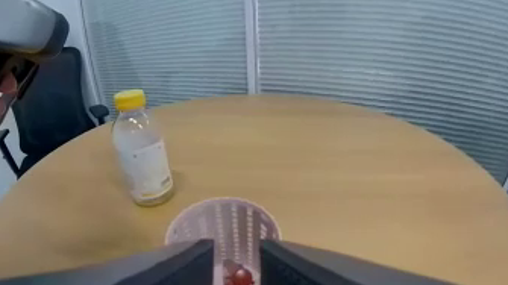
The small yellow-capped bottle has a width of 6.6 cm.
